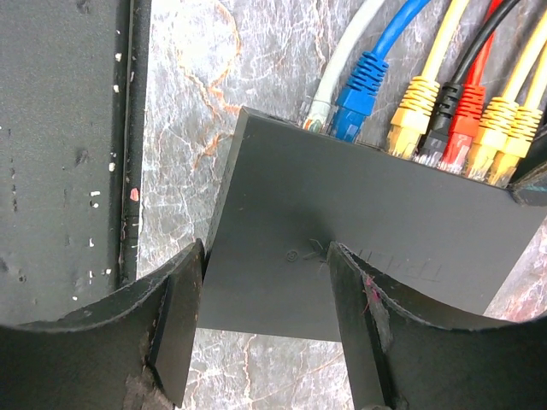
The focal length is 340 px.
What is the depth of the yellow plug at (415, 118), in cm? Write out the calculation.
Physical span ≈ 1.5 cm
Endpoints: (396, 112), (428, 122)
Apparent span = √((428 - 396)² + (122 - 112)²) = 34 px
Distance from the camera = focal length · physical span / apparent span = 340 · 1.5 / 34 = 15.0 cm
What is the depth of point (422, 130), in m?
0.152
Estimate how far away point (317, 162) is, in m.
0.133
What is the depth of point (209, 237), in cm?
15.3
